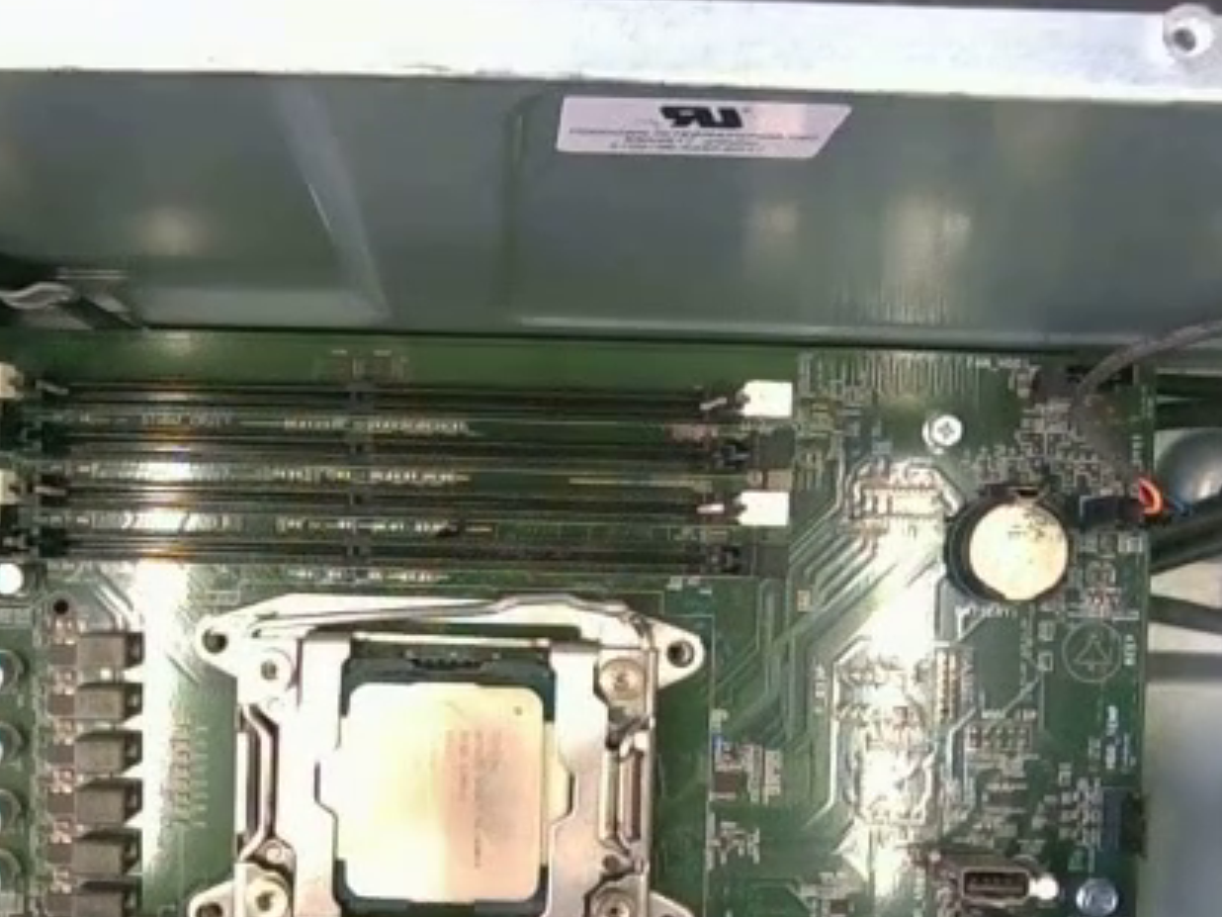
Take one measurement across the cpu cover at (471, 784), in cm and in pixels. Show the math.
Real size ≈ 8.2 cm
Edge pixels: (238, 779), (650, 788)
Size in pixels = √((650 - 238)² + (788 - 779)²) = 412 px
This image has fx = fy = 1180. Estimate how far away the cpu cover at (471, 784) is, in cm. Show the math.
Distance = focal length · real size / size in pixels = 1180 · 8.2 / 412 = 23.5 cm
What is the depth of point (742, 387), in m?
0.224
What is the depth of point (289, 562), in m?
0.237
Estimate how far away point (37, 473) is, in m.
0.230
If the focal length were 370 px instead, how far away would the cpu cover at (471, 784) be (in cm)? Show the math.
Distance = focal length · real size / size in pixels = 370 · 8.2 / 412 = 7.4 cm
